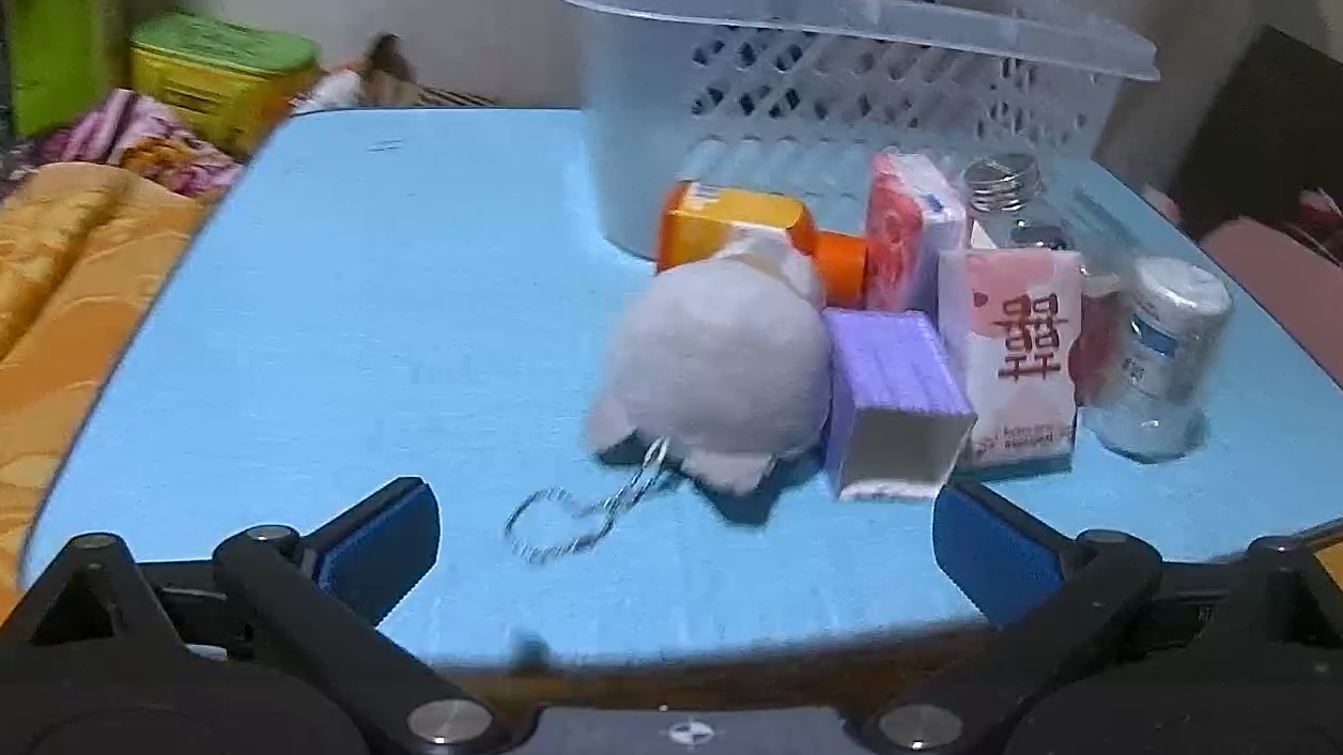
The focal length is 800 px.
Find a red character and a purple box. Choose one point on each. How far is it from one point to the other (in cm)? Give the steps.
Red character: at (1016, 359), depth ≈ 23.3 cm
Purple box: at (898, 402), depth ≈ 21.8 cm
Difference across the image ≈ 4.5 cm
Depth difference = 23.3 − 21.8 = 1.5 cm
Straight-line distance = √(difference across the image² + depth difference²) = √(4.5² + 1.5²) = 4.7 cm
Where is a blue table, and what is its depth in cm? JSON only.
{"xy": [385, 317], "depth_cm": 28.7}
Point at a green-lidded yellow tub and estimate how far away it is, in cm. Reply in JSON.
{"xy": [225, 76], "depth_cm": 87.9}
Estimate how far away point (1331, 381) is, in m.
0.320
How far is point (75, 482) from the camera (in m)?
0.192
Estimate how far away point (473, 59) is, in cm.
106.7
